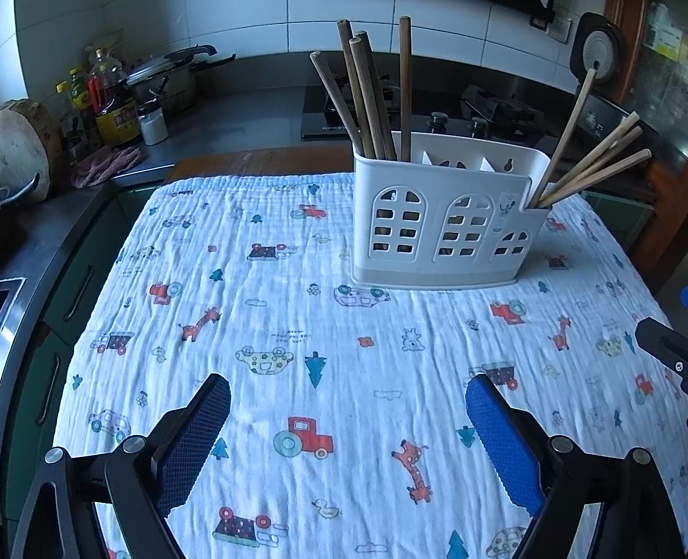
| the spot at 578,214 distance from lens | 43 cm |
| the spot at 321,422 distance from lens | 23 cm |
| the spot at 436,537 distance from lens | 17 cm |
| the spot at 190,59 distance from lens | 67 cm |
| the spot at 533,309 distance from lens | 31 cm |
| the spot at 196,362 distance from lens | 26 cm |
